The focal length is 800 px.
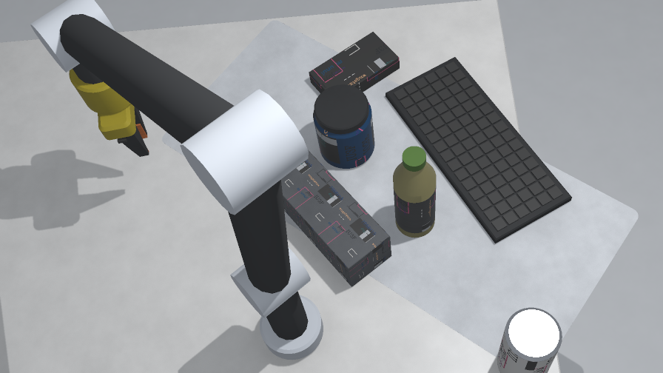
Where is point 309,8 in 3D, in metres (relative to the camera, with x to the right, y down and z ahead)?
(-0.062, -0.503, 2.252)

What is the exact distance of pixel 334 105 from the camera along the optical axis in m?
1.13

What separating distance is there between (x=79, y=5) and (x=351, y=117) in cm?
40.7

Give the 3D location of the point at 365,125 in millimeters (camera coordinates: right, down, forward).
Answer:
(48, -87, 1133)

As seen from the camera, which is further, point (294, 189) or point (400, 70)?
point (400, 70)

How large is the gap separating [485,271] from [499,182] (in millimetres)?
136

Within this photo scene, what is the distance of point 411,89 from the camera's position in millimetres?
1247

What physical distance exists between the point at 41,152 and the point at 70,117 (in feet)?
0.24

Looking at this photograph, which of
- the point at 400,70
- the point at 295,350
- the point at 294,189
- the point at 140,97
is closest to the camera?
the point at 140,97

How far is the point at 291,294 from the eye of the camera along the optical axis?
92.0 cm

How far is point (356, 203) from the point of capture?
1104mm

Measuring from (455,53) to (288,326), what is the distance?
1.806 ft

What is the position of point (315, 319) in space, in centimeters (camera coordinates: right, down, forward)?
(-2.1, 17.7, 106.2)

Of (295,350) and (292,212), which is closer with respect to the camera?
(295,350)

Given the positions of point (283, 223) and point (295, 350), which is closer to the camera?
point (283, 223)

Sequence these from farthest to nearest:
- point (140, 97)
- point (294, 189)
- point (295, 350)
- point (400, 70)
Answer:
point (400, 70) > point (294, 189) > point (295, 350) > point (140, 97)

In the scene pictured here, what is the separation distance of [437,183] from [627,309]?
0.80 m

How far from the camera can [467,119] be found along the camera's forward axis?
3.973 feet

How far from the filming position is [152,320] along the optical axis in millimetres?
1122

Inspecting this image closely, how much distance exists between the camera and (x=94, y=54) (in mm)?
773

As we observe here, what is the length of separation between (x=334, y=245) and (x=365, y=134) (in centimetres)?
17.6

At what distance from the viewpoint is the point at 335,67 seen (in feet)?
4.16

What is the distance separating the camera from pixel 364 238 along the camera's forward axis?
107.7 cm
